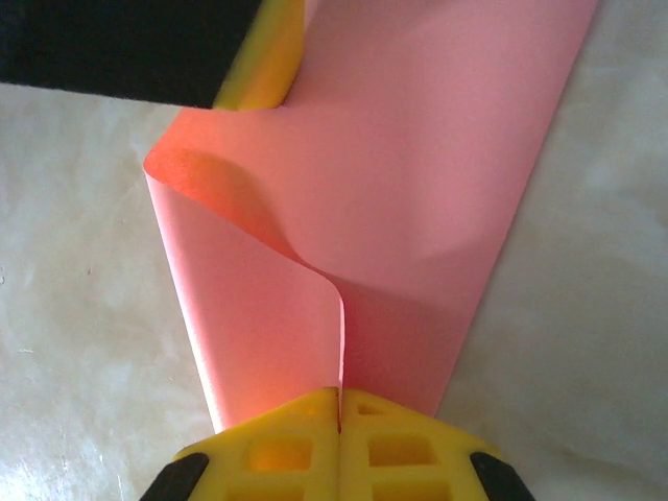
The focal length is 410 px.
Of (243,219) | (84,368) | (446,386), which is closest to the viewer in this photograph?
(446,386)

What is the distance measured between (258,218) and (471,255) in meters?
0.055

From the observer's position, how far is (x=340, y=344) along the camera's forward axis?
9.8cm

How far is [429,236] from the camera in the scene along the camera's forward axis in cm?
9.3

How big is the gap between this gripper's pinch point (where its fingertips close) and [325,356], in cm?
1.3

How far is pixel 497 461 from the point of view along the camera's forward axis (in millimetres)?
61

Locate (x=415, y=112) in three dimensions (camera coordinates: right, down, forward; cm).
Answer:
(1.9, -3.3, 9.6)

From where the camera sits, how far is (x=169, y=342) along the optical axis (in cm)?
12.0

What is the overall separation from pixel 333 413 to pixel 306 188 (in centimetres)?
5.5

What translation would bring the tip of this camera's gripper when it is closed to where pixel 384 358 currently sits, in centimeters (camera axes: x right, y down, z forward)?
(1.1, -1.2, 0.1)

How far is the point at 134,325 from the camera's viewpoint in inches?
4.96

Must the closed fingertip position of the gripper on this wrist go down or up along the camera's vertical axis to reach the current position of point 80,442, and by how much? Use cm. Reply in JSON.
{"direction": "down", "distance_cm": 2.5}

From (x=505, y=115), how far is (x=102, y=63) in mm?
78

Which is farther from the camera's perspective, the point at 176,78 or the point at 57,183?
the point at 57,183

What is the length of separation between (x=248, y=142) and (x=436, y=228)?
0.056 m

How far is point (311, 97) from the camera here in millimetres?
106

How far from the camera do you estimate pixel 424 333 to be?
92 millimetres

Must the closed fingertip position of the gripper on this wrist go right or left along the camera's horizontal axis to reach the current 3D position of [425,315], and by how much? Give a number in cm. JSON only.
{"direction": "right", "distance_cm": 2.0}

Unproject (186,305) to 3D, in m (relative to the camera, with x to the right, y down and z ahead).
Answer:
(-0.042, 0.014, 0.117)

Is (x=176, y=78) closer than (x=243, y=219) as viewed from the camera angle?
Yes

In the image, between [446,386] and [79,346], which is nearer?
[446,386]

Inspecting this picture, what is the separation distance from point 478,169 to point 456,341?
3.8 cm

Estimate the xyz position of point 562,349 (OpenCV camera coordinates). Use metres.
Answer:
(0.046, 0.019, 0.083)

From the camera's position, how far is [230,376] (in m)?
0.108

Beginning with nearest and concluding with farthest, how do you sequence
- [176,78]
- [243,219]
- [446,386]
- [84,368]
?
[176,78] < [446,386] < [243,219] < [84,368]

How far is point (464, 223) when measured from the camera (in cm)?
9.1
